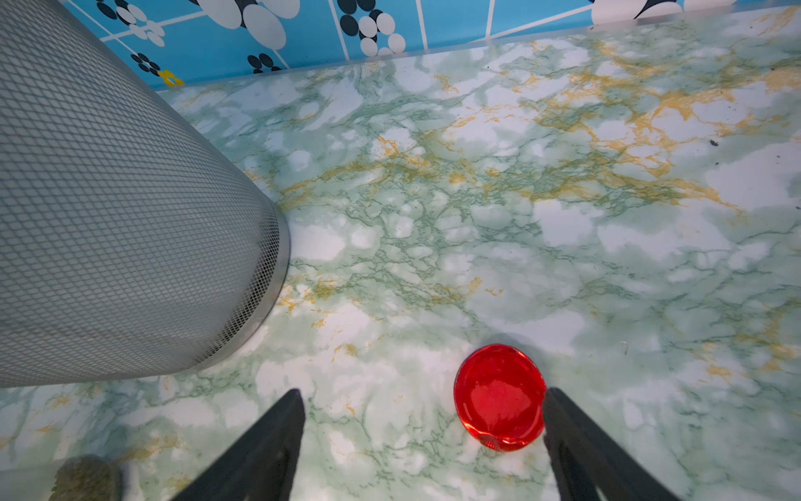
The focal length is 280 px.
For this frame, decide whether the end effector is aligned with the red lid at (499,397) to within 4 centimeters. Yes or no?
no
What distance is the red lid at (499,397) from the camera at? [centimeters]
Close to 18.8 centimeters.
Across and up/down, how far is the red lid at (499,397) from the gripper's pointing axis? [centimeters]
Move 5.5 centimeters right and 8.1 centimeters down.
